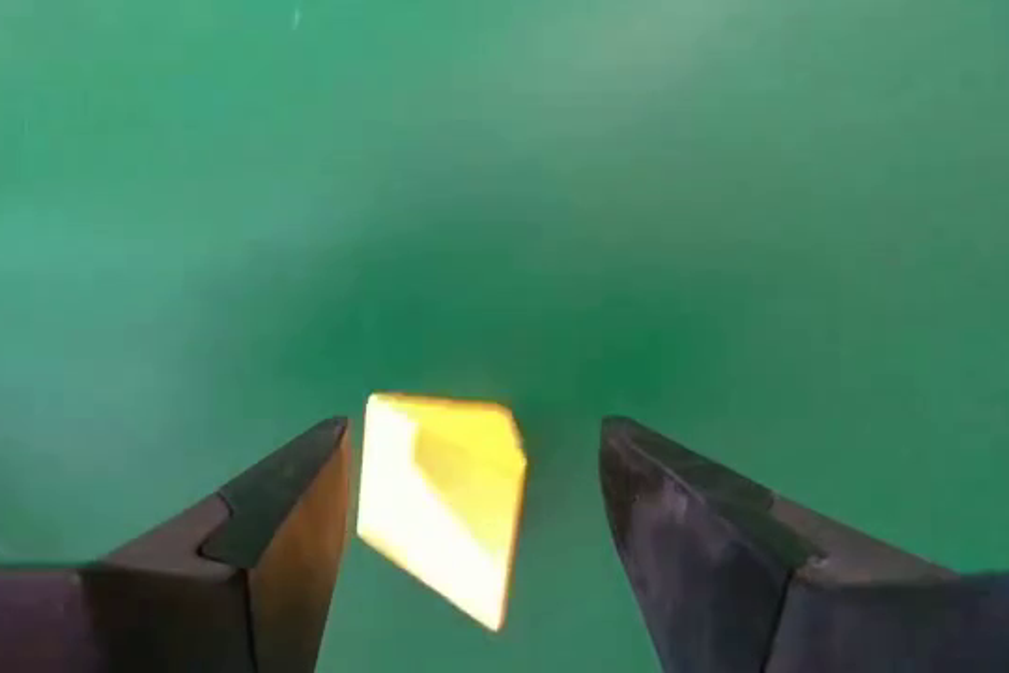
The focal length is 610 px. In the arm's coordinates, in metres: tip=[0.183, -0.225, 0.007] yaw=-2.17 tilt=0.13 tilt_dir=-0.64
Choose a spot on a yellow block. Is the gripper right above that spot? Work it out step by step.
Yellow block: pixel (441, 500)
Where the gripper would land: (482, 447)
Offset right in the image ≈ -0.007 m
Offset up in the image ≈ -0.009 m
Image right, in the arm's axes = (cos(yaw), sin(yaw)) = (cos(-2.17), sin(-2.17)) = (-0.564, -0.826)
Image up, in the arm's axes = (-sin(yaw), cos(yaw)) = (0.826, -0.564)
Move = offset right × image right + offset up × image up = -0.007 × (-0.564, -0.826) + (-0.009) × (0.826, -0.564) = (-0.003, 0.011) m
Target = tip + move = (0.183, -0.225) + (-0.003, 0.011) = (0.180, -0.214) m
Distance to move = √((-0.003)² + 0.011²) = 0.011 m
Lined up (within 0.02 m)? 0.011 < 0.02, so yes
